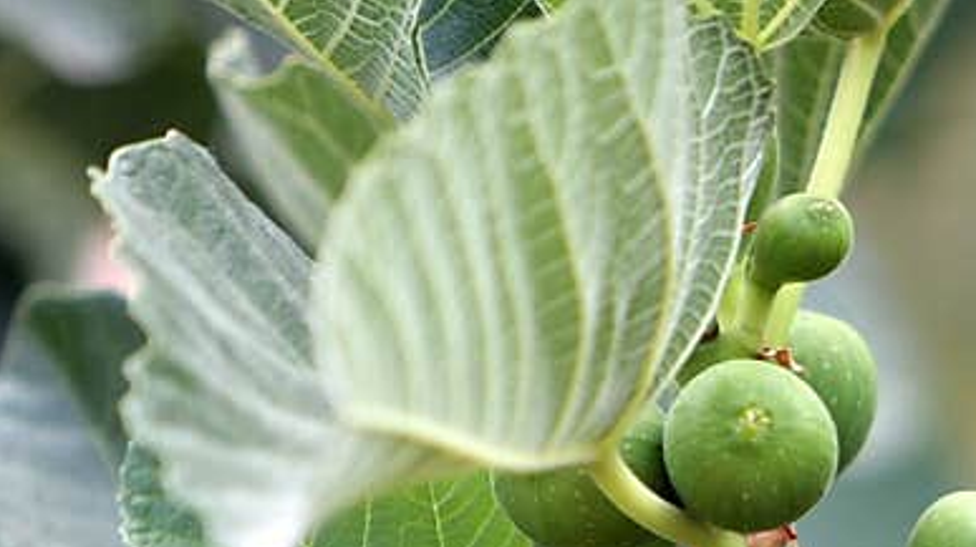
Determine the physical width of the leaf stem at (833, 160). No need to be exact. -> ~6 millimeters
